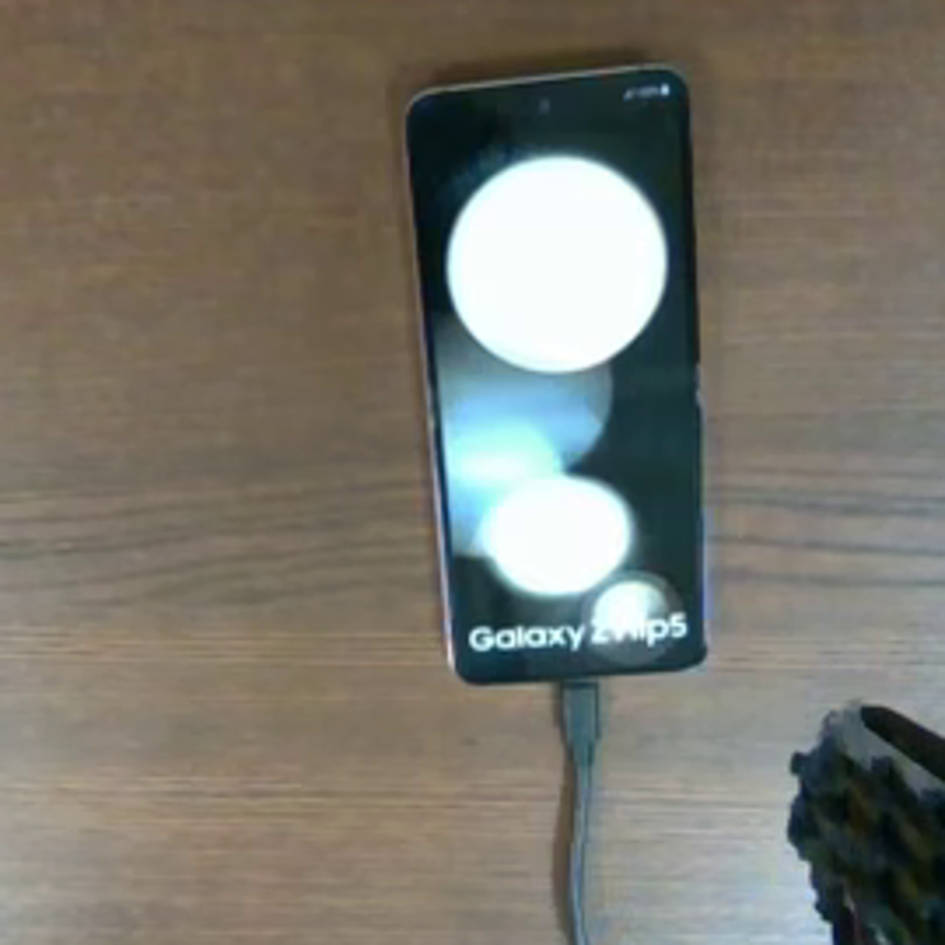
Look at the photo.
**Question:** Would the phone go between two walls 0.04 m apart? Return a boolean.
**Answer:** false

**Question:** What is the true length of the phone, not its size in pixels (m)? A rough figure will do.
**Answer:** 0.16

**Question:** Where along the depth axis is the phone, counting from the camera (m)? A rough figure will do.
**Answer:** 0.29

